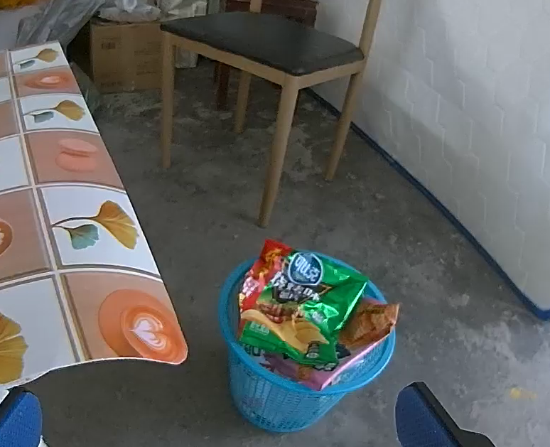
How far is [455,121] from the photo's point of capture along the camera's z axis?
1.167 m

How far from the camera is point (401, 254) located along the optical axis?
3.528 feet

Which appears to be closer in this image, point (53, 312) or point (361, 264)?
point (53, 312)

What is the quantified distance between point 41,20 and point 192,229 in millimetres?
978

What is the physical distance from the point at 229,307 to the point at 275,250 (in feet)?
0.362

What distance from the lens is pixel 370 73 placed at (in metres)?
1.435

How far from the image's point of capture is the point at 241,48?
2.823 ft

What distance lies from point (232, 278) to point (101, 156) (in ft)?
0.993

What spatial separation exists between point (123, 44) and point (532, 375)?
5.219 feet

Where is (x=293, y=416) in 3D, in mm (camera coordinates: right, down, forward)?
(32, 272, 583)

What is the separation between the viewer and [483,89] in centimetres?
106.5

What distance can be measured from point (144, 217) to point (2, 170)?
0.707m

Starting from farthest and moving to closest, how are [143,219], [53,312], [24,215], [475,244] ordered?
[475,244] > [143,219] > [24,215] > [53,312]

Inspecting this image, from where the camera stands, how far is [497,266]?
1107 mm

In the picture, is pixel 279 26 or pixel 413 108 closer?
pixel 279 26

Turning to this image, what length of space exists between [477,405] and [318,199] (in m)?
0.667

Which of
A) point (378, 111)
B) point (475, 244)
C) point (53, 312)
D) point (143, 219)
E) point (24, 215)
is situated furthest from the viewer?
point (378, 111)

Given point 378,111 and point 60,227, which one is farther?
point 378,111

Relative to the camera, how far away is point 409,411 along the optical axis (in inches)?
4.08

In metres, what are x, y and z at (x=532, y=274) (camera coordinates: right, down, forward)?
(0.690, 0.114, 1.017)

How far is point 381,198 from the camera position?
1256 millimetres

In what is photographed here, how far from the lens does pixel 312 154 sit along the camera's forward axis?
1369mm

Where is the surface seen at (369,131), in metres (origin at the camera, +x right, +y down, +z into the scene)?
(0.334, -0.324, 1.488)
